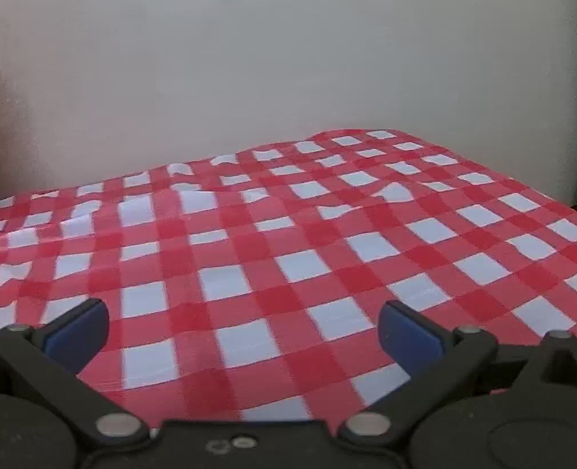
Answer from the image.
(1) Report the depth value at the spot at pixel <205, 377>.
(A) 1.82 m (B) 0.43 m (C) 0.21 m (D) 0.88 m
Solution: C
(2) Could you check which is nearer to the camera, the spot at pixel <49, 202> or the spot at pixel <211, 157>?
(A) the spot at pixel <211, 157> (B) the spot at pixel <49, 202>
Solution: B
(3) Depth of the spot at pixel <48, 267> minus depth of the spot at pixel <296, 324>?
(A) 0.06 m (B) 0.03 m (C) 0.10 m
Solution: A
(4) depth from camera for the spot at pixel <460, 164>
(A) 0.21 m (B) 0.45 m
Solution: B
